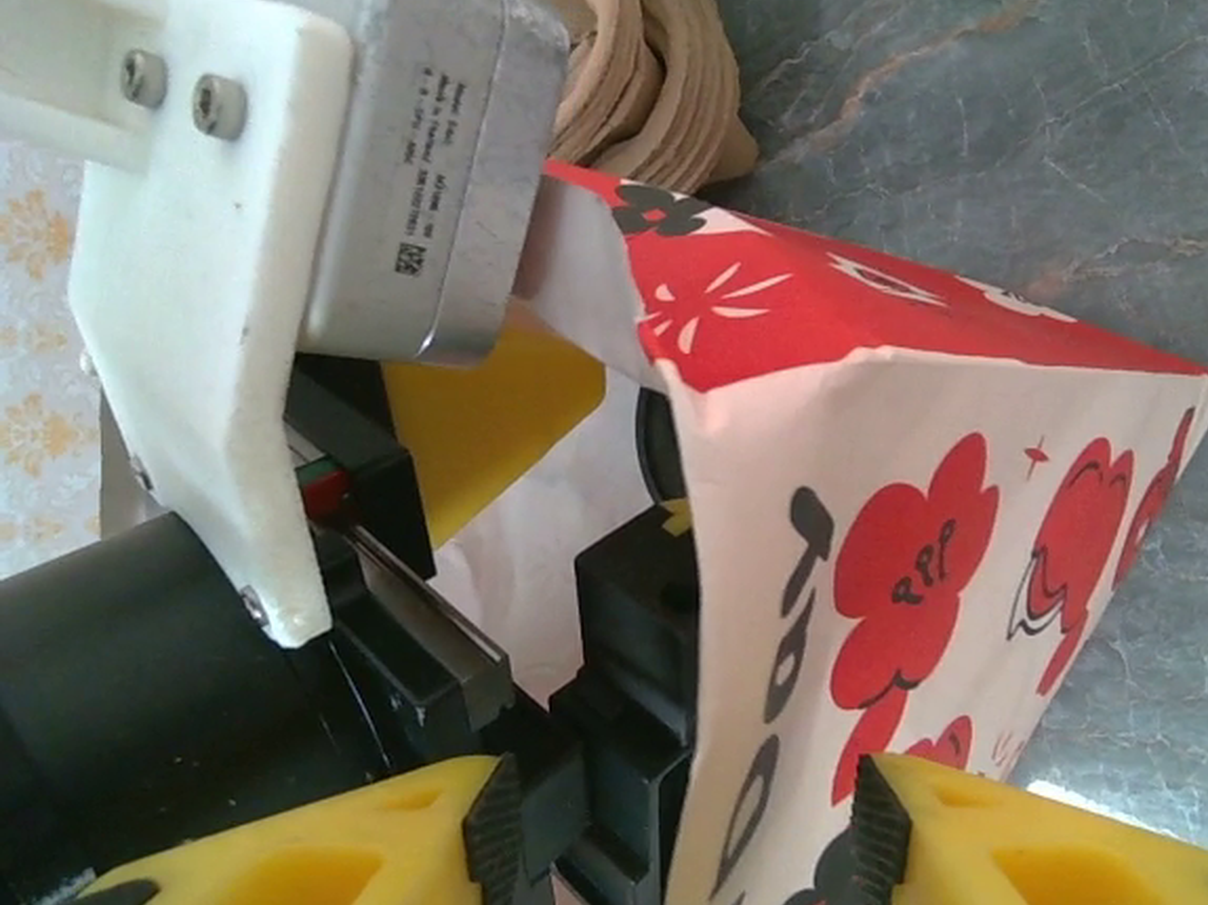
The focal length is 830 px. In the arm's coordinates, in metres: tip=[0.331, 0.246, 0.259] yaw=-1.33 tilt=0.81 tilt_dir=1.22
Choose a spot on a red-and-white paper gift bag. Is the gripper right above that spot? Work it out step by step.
Red-and-white paper gift bag: at (914, 605)
Where the gripper would land: (1154, 566)
Error right in the picture ≈ 0.007 m (measured in the arm's xy plane; from this camera angle, the point appears left of the landing spot)
Error up in the picture ≈ 0.017 m (measured in the arm's xy plane; from this camera angle, the point appears below the landing spot)
Picture right, in the arm's axes = (cos(yaw), sin(yaw)) = (cos(-1.33), sin(-1.33)) = (0.238, -0.971)
Picture up, in the arm's axes = (-sin(yaw), cos(yaw)) = (0.971, 0.238)
Move = error right × picture right + error up × picture up = 0.007 × (0.238, -0.971) + 0.017 × (0.971, 0.238) = (0.018, -0.003) m
Target = tip + move = (0.331, 0.246) + (0.018, -0.003) = (0.349, 0.243) m
Length of the move = √(0.018² + (-0.003)²) = 0.018 m
Lined up (within 0.02 m)? 0.018 < 0.02, so yes
